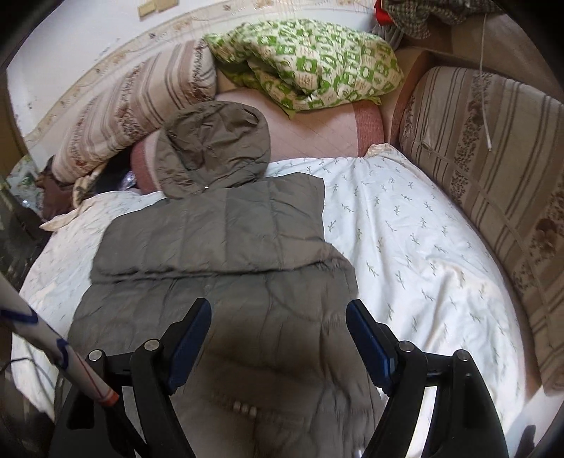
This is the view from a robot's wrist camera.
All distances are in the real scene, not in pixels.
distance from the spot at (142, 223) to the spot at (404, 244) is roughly 465 millimeters
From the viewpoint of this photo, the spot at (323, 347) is 200 millimeters away.
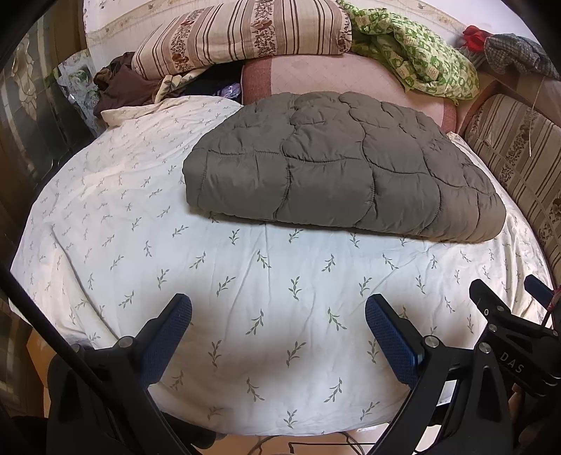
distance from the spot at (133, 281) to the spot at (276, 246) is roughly 184 millimeters
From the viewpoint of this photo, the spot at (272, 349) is 185 millimeters away.
